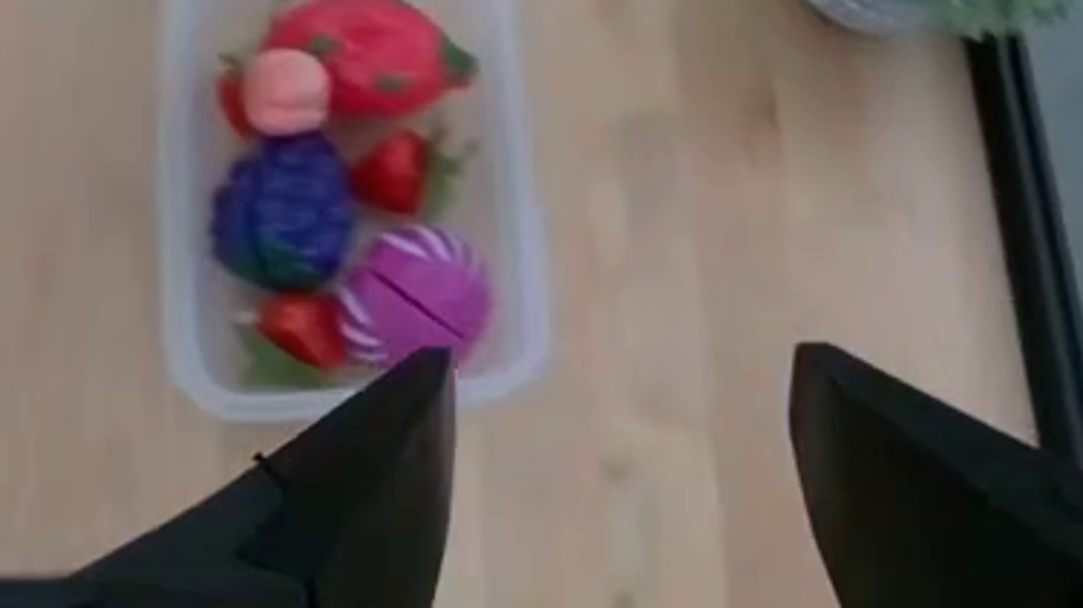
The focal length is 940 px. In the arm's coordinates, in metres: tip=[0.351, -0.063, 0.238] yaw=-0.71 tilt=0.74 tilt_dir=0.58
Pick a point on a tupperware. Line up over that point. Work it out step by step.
Tupperware: at (347, 177)
Going straight down, the gripper lands at: (389, 505)
Gap right in the image ≈ -0.025 m
Gap up in the image ≈ 0.108 m
Image right, in the arm's axes = (cos(yaw), sin(yaw)) = (cos(-0.71), sin(-0.71)) = (0.758, -0.652)
Image up, in the arm's axes = (-sin(yaw), cos(yaw)) = (0.652, 0.758)
Move = gap right · image right + gap up · image up = -0.025 · (0.758, -0.652) + 0.108 · (0.652, 0.758) = (0.051, 0.098) m
Goal = tip + move = (0.351, -0.063) + (0.051, 0.098) = (0.402, 0.035) m
Length of the move = √(0.051² + 0.098²) = 0.110 m
Lined up to begin with (within 0.02 m)? 0.110 ≥ 0.02, so no
